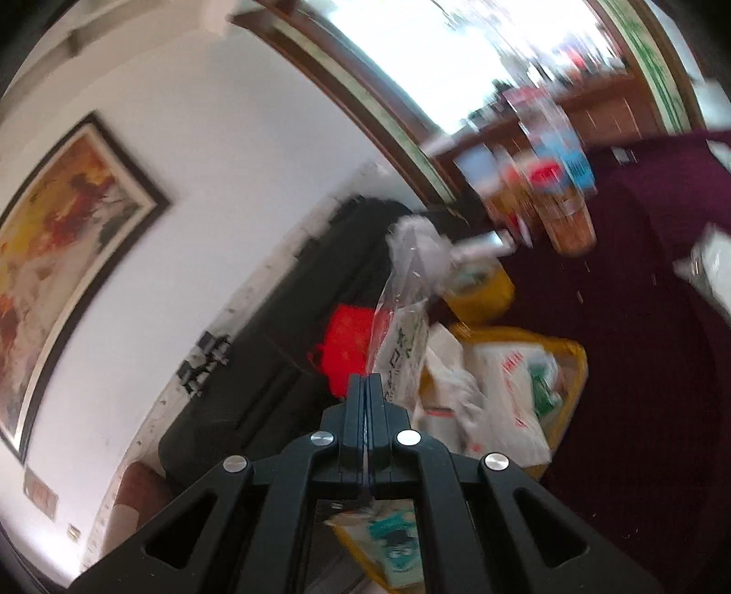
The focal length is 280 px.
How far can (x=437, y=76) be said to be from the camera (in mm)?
1100

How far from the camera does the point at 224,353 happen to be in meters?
1.146

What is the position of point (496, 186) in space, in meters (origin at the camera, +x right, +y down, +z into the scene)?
(0.231, -0.212, 0.422)

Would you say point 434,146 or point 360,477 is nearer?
point 360,477

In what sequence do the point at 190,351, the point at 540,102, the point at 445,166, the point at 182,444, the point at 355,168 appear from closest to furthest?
the point at 540,102 → the point at 182,444 → the point at 190,351 → the point at 445,166 → the point at 355,168

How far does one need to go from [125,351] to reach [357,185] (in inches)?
64.23

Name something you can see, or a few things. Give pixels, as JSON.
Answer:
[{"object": "white mask", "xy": [402, 347]}]

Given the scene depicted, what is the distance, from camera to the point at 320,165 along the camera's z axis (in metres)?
1.466

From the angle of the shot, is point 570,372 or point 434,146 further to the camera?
point 434,146

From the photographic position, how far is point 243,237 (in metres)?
1.308

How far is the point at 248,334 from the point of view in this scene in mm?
1189

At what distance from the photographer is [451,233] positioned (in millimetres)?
1197

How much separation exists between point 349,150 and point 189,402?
1.639 m

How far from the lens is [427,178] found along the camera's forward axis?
165.0 cm

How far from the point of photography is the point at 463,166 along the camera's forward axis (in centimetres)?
44.7

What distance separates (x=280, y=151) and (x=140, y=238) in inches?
34.83

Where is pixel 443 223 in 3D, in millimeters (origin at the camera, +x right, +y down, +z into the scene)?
(387, -413, 1299)

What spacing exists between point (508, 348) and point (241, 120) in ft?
5.426
